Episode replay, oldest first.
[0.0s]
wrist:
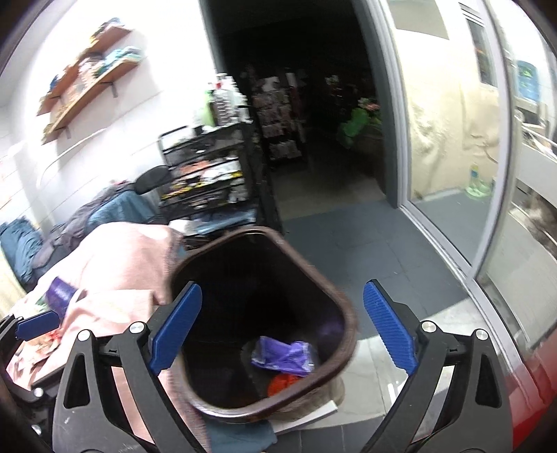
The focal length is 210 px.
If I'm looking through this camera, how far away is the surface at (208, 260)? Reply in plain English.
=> Roughly 38.0 cm from the viewpoint.
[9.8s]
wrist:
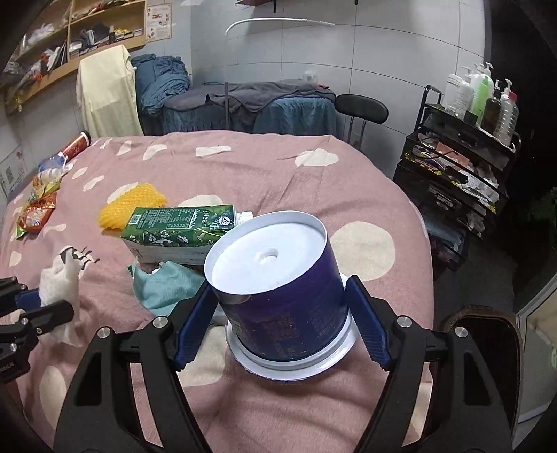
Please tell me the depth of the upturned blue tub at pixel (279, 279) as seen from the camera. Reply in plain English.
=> Roughly 8.2 cm.
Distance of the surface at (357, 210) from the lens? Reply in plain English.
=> The surface at (357, 210) sits about 22.6 cm away.
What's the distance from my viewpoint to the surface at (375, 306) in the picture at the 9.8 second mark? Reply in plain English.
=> Roughly 8.5 cm.
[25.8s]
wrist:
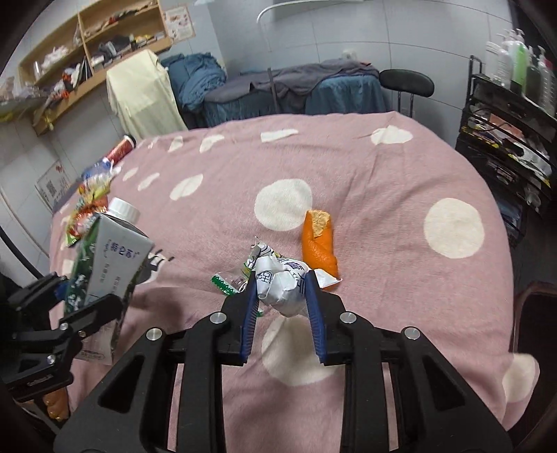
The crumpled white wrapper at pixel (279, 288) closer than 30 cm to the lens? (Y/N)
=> Y
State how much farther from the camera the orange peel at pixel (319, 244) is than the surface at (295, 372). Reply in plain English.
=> 8.2 cm behind.
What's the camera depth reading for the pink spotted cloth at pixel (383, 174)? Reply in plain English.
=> 22.0 cm.
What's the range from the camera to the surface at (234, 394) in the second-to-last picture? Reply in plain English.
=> Somewhere near 10.8 cm.
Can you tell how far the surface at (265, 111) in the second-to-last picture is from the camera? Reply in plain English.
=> I'd estimate 79.8 cm.
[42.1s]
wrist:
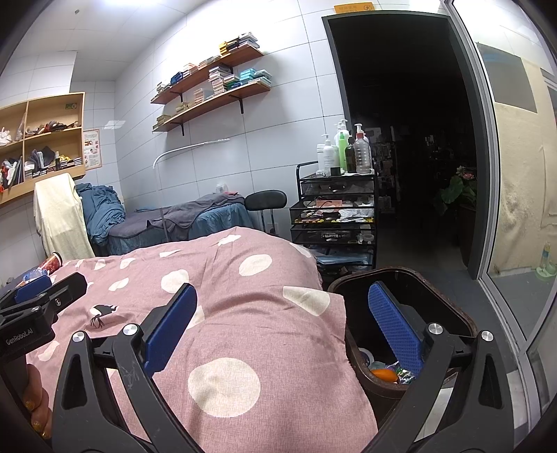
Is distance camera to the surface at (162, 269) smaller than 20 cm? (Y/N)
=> N
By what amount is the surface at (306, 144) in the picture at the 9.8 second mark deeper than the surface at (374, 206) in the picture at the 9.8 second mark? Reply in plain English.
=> 11.6 cm.
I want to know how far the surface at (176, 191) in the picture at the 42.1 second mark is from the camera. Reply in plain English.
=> 197.7 cm from the camera.
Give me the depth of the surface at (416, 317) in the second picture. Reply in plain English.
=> I'd say 14.5 cm.
